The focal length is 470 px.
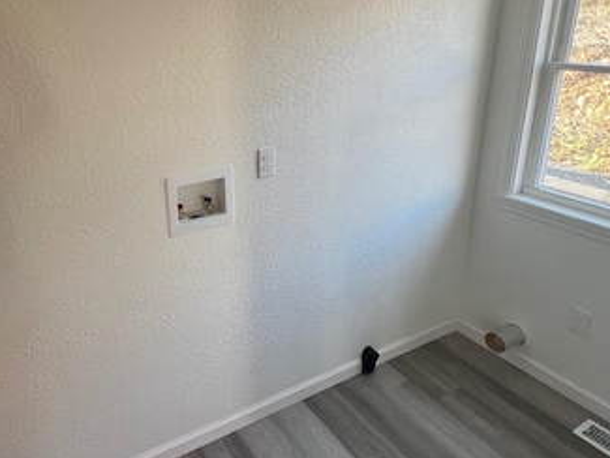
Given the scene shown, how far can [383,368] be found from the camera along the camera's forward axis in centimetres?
255

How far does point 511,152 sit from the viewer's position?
7.93ft

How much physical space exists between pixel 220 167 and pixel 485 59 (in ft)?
4.68

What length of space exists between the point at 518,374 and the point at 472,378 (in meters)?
0.23

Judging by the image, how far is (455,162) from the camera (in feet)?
8.00

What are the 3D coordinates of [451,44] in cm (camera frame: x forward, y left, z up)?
(215, -61, 82)

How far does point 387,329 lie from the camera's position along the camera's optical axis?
8.38 ft

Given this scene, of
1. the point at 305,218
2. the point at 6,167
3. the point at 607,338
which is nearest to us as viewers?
the point at 6,167

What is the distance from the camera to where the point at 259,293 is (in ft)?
6.35

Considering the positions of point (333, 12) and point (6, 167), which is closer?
point (6, 167)

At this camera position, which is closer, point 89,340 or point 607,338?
point 89,340

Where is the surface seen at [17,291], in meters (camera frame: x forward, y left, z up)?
(1.30, 0.88, -0.19)

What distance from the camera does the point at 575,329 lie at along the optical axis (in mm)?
2410

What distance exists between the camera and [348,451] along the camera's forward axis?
2076mm

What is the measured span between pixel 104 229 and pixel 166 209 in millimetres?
219

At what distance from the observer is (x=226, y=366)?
196cm

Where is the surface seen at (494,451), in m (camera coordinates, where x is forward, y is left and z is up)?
(2.17, -0.70, -0.86)

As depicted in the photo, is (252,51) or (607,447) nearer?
(252,51)

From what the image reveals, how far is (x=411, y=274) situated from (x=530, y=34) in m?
1.20

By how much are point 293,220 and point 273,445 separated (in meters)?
0.94

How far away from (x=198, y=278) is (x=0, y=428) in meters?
0.80

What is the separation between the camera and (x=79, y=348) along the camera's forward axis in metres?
1.50

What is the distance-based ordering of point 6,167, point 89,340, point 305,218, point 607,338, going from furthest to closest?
point 607,338 > point 305,218 > point 89,340 > point 6,167
